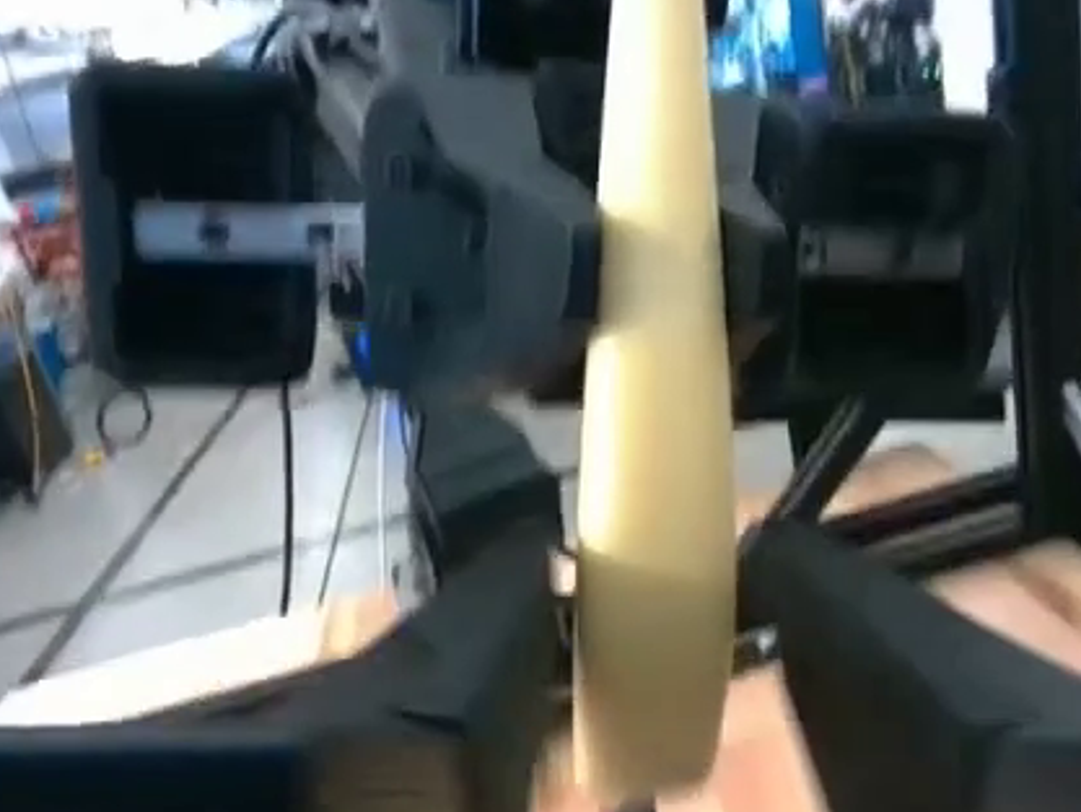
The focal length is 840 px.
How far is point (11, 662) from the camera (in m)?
2.42
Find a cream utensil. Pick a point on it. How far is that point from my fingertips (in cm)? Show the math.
Where the fingertips would meet: at (663, 554), depth ≈ 11.0 cm
Cream utensil: at (654, 271), depth ≈ 9.8 cm
Forward = object depth − fingertip depth = 9.8 − 11.0 = -1.2 cm
Right of the fingertips ≈ -0.2 cm
Down from the fingertips ≈ -3.5 cm
Total distance = √(forward² + right² + down²) = √((-1.2)² + (-0.2)² + (-3.5)²) = 3.7 cm
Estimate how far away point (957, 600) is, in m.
0.51
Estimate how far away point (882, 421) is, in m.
0.50
